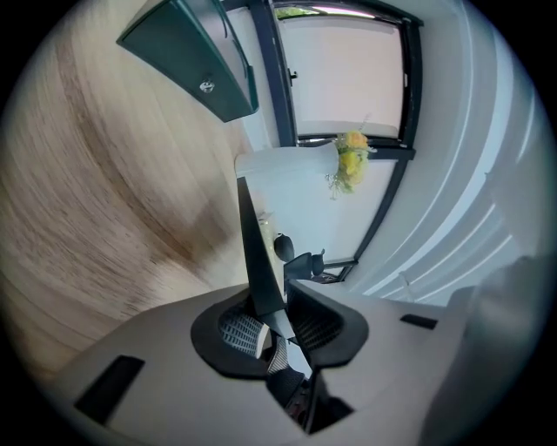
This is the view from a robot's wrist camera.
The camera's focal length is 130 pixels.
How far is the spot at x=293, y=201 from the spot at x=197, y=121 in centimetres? 92.0 cm
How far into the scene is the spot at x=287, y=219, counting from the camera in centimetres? 118.9 cm
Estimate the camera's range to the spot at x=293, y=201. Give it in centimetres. 103.6 cm
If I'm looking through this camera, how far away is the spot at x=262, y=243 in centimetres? 10.8 cm
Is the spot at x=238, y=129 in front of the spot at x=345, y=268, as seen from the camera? Yes
